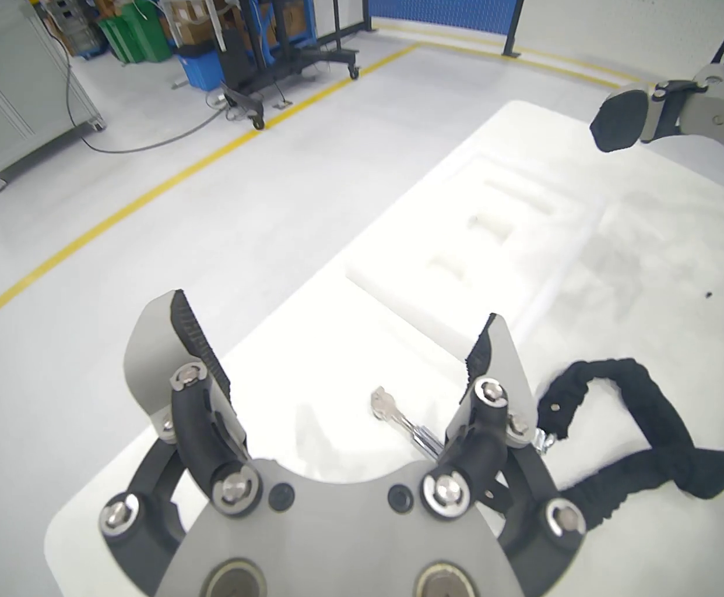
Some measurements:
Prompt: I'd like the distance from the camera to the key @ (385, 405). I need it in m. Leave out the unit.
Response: 0.26

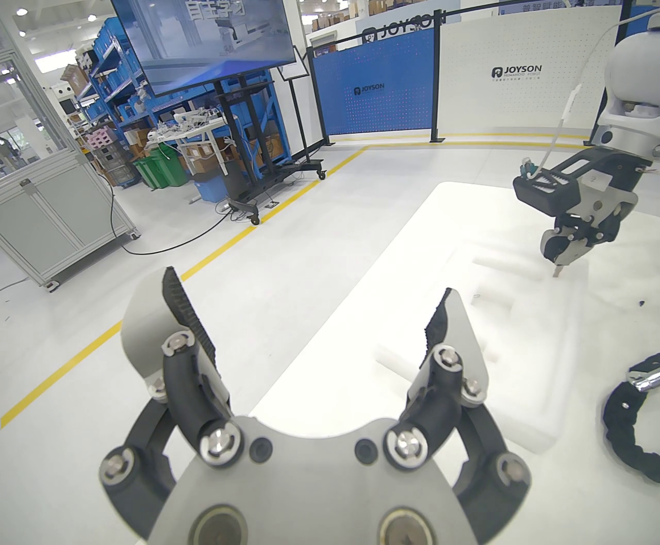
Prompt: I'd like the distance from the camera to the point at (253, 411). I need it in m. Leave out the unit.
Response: 0.32

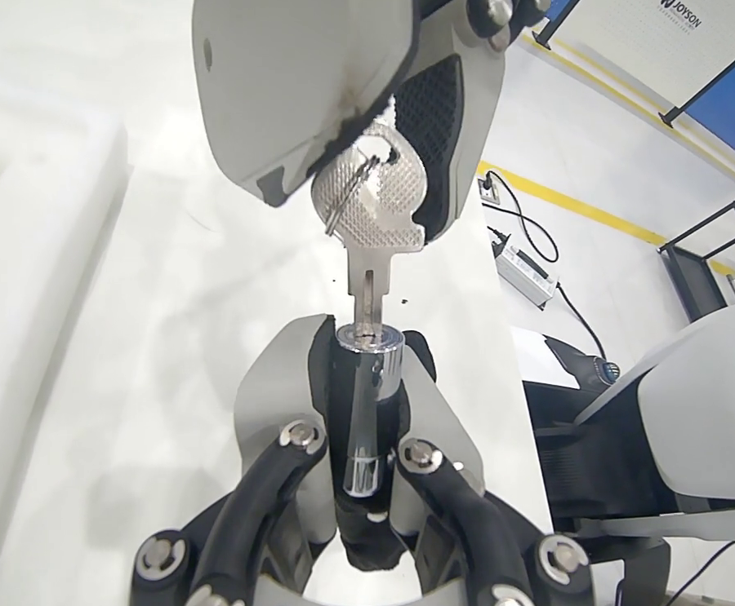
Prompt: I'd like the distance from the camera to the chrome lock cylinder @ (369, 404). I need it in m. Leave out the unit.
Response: 0.09

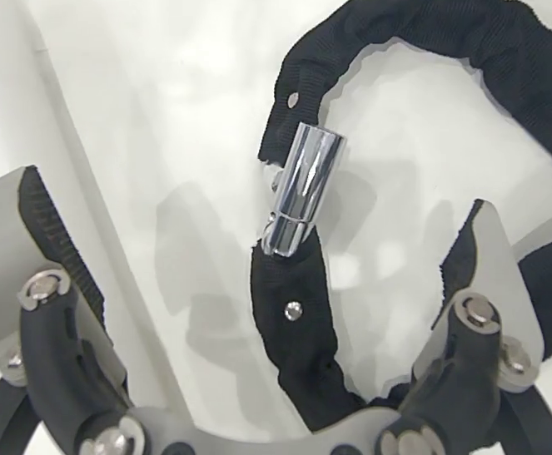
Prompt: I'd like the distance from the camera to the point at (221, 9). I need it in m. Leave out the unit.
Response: 0.19

